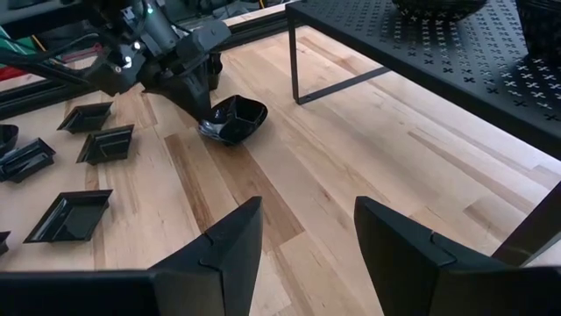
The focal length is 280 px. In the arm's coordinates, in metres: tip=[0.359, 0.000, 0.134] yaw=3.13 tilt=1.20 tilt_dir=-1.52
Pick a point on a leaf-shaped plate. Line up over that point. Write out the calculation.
Leaf-shaped plate: at (233, 118)
Spot straight below the gripper: below the image
Offset right in the image ≈ -0.097 m
Offset up in the image ≈ 0.239 m
Image right, in the arm's axes = (cos(yaw), sin(yaw)) = (cos(3.13), sin(3.13)) = (-1.000, 0.012)
Image up, in the arm's axes = (-sin(yaw), cos(yaw)) = (-0.012, -1.000)
Move = offset right × image right + offset up × image up = -0.097 × (-1.000, 0.012) + 0.239 × (-0.012, -1.000) = (0.094, -0.240) m
Goal = tip + move = (0.359, 0.000) + (0.094, -0.240) = (0.453, -0.240) m
Distance to move = √(0.094² + (-0.240)²) = 0.258 m
Lined up already (within 0.02 m)? 0.258 ≥ 0.02, so no
